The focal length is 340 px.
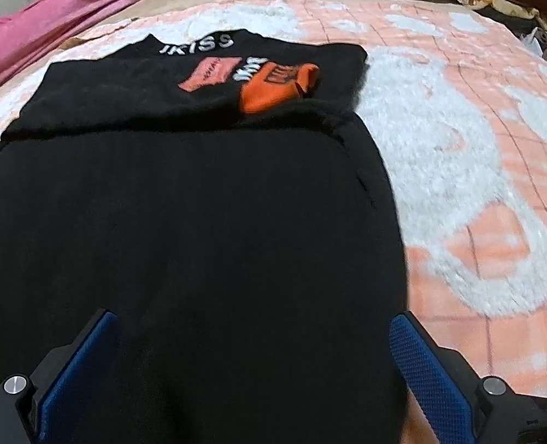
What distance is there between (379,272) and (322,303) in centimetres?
3.2

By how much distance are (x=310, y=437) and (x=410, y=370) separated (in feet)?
0.17

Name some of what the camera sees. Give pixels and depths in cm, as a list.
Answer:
- orange-and-white blanket [503,169]: 20.4 cm

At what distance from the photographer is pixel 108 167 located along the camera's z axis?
0.23 metres

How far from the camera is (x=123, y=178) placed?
0.22 m

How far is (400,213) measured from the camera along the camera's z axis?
0.616ft

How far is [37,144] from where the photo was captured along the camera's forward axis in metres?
0.26

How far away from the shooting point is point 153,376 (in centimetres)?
13.3

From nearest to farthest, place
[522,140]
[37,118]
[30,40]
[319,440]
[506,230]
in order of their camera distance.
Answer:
[319,440]
[506,230]
[522,140]
[37,118]
[30,40]

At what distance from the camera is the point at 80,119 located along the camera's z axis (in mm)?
265

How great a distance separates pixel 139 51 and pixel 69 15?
1.945 ft

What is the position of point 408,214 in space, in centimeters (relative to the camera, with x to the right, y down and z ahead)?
(8.0, -0.4, 18.7)

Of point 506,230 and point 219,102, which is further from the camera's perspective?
point 219,102

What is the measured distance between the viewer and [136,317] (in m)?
0.15

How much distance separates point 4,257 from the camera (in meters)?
0.18

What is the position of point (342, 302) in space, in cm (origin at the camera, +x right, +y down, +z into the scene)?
(3.2, 3.7, 15.0)

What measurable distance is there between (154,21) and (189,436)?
73.1 centimetres

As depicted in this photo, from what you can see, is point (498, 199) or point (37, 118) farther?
point (37, 118)
